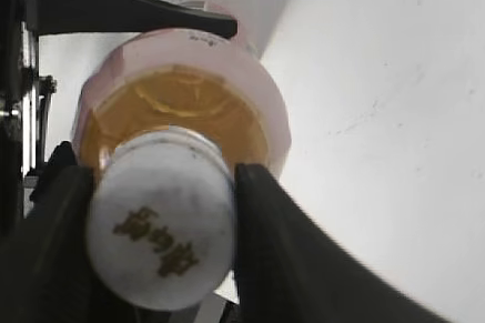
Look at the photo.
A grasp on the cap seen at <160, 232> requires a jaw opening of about 1.1 inches.
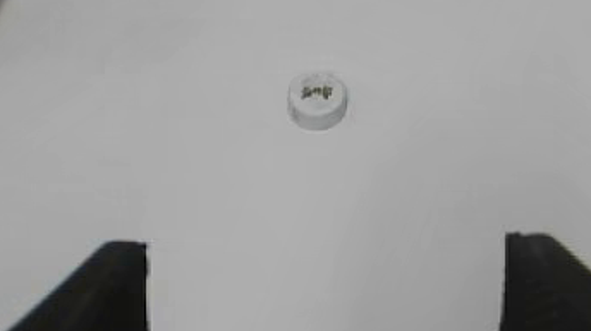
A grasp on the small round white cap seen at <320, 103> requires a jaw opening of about 1.2 inches.
